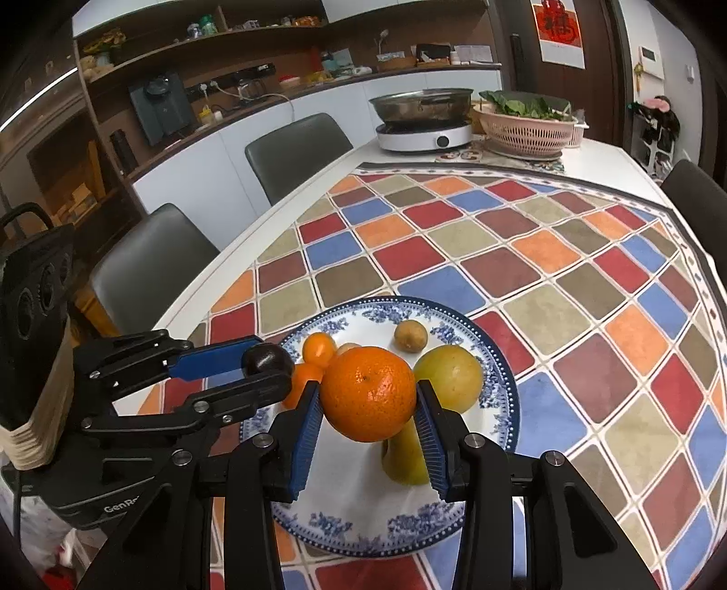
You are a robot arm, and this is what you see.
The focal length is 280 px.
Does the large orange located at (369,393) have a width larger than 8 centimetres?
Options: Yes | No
No
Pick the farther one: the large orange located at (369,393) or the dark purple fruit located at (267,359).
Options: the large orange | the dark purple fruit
the dark purple fruit
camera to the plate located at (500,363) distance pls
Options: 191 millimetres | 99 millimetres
191 millimetres
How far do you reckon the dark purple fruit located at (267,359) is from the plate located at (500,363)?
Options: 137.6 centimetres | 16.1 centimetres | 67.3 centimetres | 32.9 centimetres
16.1 centimetres
